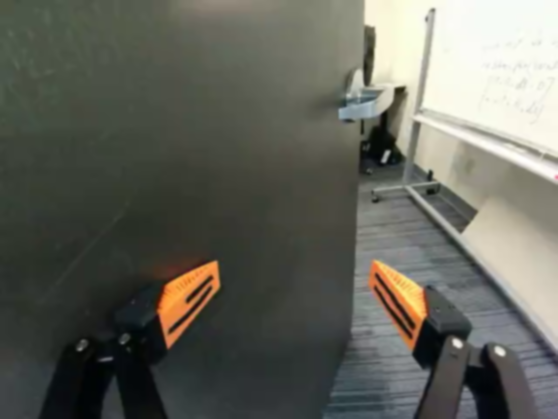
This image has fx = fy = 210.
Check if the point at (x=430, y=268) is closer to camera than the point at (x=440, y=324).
No

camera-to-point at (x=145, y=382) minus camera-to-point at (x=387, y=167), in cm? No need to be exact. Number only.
-229

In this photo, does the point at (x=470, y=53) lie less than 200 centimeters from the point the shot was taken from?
Yes

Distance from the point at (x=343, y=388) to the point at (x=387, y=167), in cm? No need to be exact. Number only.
219

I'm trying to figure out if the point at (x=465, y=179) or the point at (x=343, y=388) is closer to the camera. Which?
point at (x=343, y=388)

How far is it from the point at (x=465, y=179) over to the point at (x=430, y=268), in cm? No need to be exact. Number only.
77

